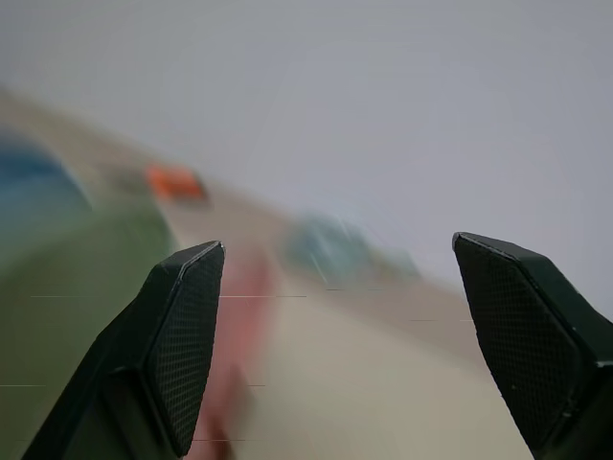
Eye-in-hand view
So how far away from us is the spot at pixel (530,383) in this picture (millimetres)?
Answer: 70 mm
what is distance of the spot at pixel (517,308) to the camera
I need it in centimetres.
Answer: 7.2 cm
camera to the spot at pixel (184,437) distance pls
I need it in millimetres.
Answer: 72 mm
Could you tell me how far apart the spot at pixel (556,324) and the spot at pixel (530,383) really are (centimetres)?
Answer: 1.5 cm
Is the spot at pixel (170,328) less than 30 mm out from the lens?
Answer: no
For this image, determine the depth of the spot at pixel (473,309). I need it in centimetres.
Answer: 9.4 cm
